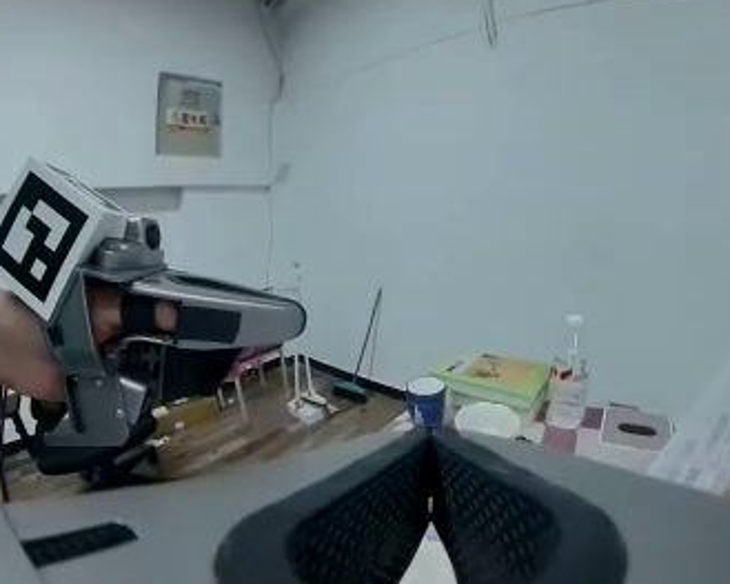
Depth estimate for the wall notice at <189, 105>, please. Answer in m.
2.02 m
What depth would a depth sensor at the camera report for the point at <677, 205>? Answer in m.
0.89 m
For this photo, is the point at <333, 174> or the point at <649, 365> closer to the camera?
the point at <649, 365>
Camera-to-point at <597, 398> range? Answer in m.
1.26 m
